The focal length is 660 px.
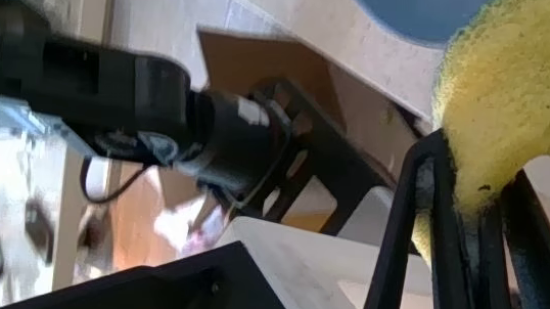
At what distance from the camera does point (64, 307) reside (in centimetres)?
28.7

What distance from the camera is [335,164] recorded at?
61.6 cm

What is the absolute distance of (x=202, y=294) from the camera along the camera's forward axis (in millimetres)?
307

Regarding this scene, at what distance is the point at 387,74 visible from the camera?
528 millimetres

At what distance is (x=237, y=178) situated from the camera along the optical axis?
64.8cm

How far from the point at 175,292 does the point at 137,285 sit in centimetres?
1.8

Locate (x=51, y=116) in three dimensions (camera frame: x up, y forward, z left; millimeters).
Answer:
(29, 555, 169)

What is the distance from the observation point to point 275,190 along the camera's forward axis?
2.172ft

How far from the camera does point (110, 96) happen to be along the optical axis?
1.876ft

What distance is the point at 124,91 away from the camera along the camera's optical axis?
57.8cm

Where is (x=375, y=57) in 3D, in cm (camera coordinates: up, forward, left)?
(8.0, 54.4, -8.4)

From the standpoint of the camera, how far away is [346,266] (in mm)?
361

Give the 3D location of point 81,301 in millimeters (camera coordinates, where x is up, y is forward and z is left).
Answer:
(-61, 289, 78)
